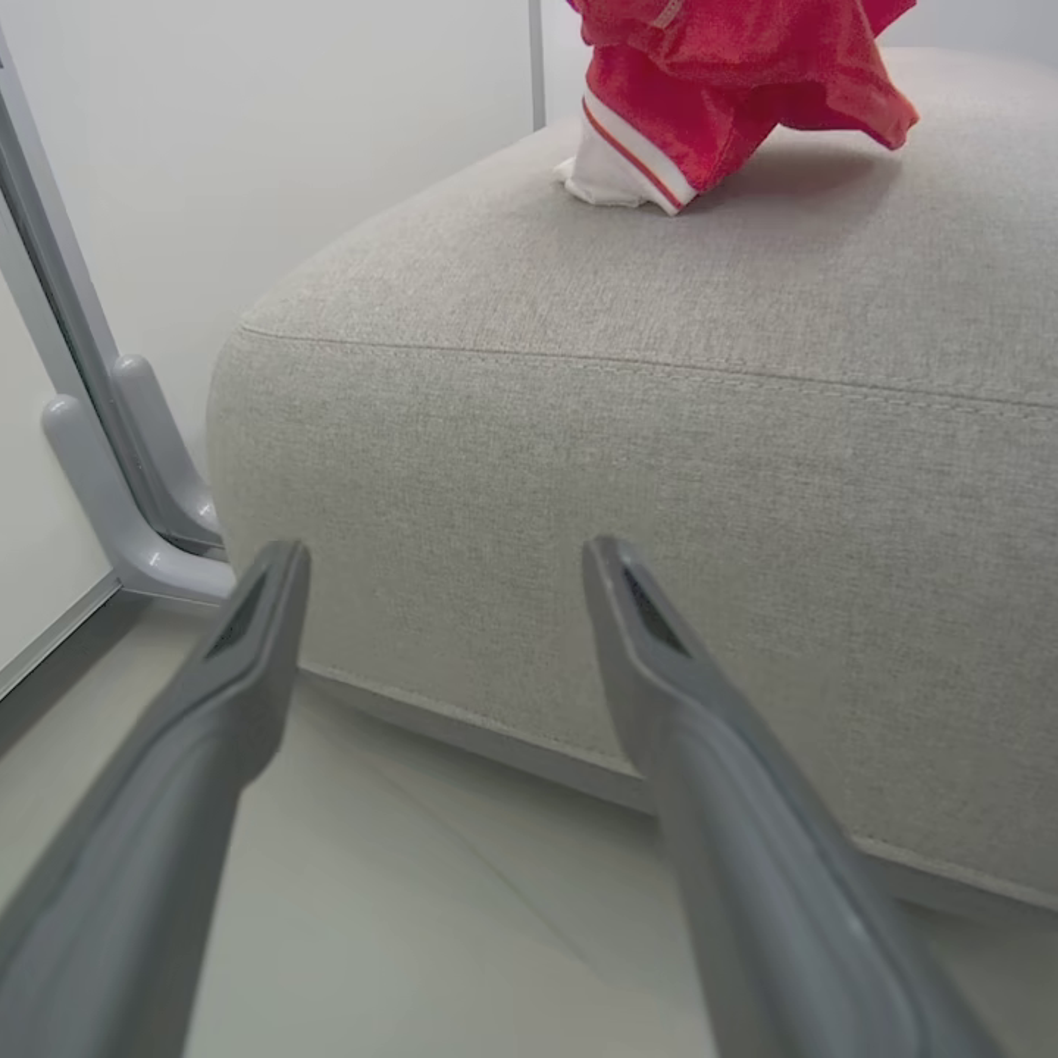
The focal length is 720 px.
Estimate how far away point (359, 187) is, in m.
0.93
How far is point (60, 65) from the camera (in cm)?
53.9
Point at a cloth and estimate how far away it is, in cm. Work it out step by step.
Pixel: (710, 68)
Endpoints: (584, 107), (911, 107)
Size in pixels = 911 − 584 = 327 px
Actual size ≈ 14.2 cm
Depth = focal length × actual size ÷ size in pixels = 720 × 14.2 ÷ 327 = 31.3 cm
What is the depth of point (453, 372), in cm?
32.7
